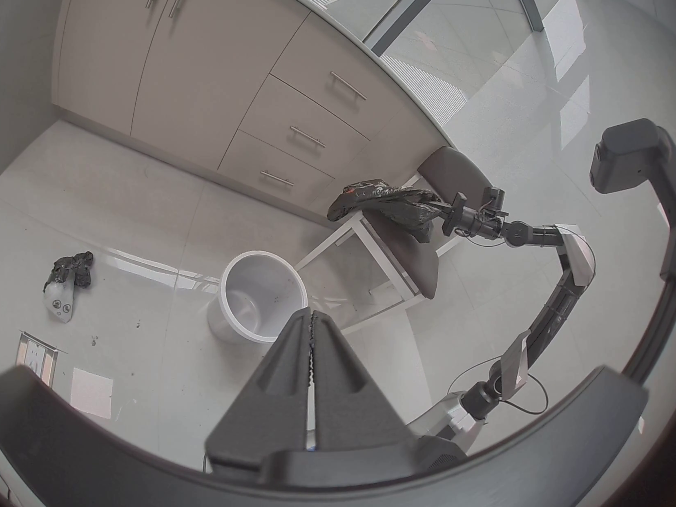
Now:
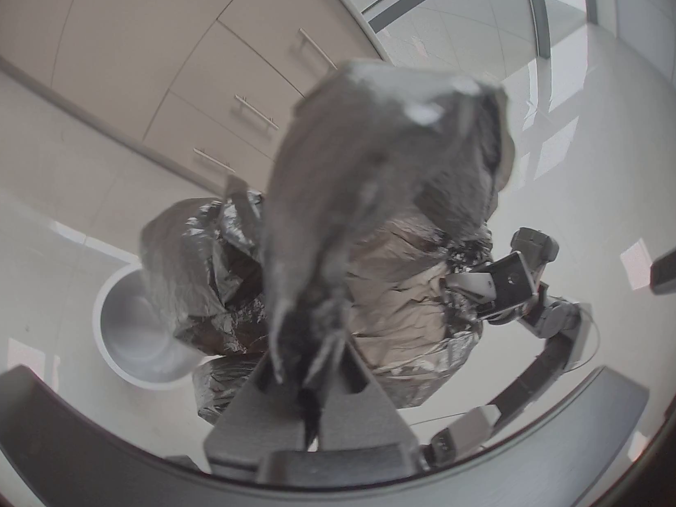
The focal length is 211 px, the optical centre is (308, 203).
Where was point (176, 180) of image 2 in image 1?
[244, 199]
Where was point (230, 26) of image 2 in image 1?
[280, 77]
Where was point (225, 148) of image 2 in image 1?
[284, 167]
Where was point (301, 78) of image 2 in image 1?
[336, 106]
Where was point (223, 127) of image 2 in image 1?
[282, 151]
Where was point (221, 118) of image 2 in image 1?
[280, 145]
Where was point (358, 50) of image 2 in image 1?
[376, 79]
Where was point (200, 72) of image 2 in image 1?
[262, 113]
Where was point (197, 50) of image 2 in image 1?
[258, 97]
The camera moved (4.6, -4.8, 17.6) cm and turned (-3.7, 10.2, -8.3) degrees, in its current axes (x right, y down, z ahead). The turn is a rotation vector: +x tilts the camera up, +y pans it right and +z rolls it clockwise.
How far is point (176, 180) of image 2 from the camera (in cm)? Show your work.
Match in image 1: (244, 199)
Lens distortion: too large to triangulate
Depth by eye ≈ 72.7 cm
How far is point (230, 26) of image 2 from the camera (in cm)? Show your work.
Match in image 1: (280, 77)
Lens distortion: too large to triangulate
Depth by eye ≈ 36.3 cm
